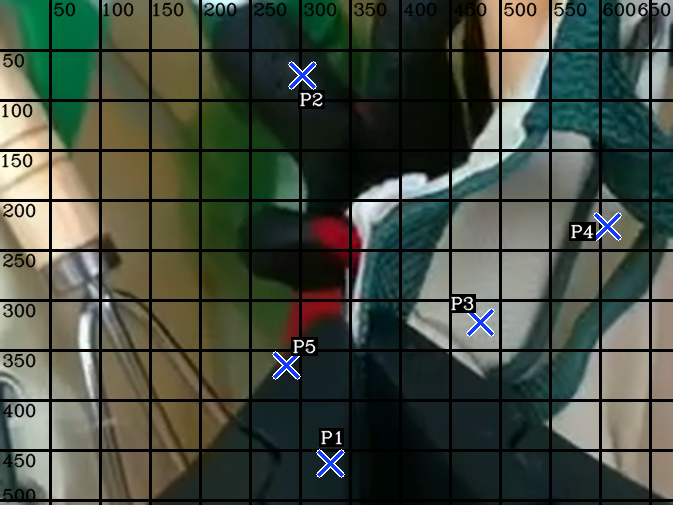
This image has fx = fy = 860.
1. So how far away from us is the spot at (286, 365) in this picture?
0.089 m
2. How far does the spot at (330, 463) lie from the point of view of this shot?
0.070 m
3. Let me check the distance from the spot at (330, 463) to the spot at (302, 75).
0.088 m
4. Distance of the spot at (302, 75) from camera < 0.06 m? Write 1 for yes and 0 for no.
0
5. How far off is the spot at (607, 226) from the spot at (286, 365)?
0.058 m
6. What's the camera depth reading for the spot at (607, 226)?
0.125 m
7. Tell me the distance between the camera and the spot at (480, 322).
0.113 m
